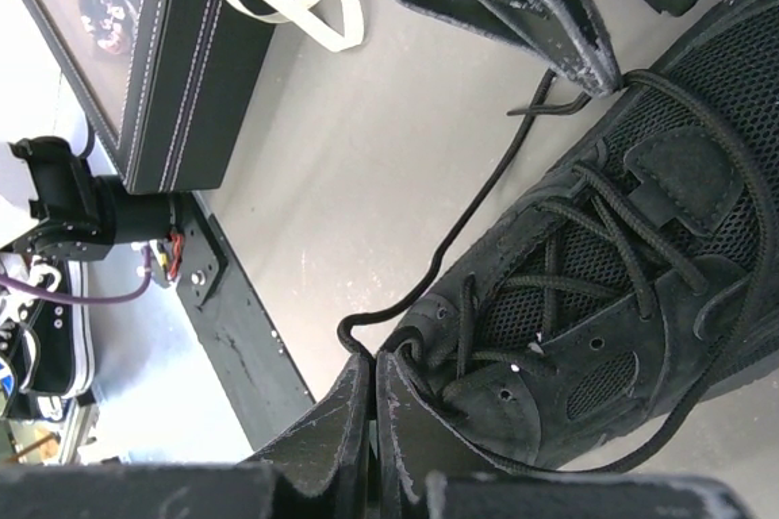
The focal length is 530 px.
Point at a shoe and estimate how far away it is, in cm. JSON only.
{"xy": [653, 268], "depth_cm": 14.5}
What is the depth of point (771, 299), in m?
0.145
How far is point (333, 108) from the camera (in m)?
0.336
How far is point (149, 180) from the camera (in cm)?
39.8
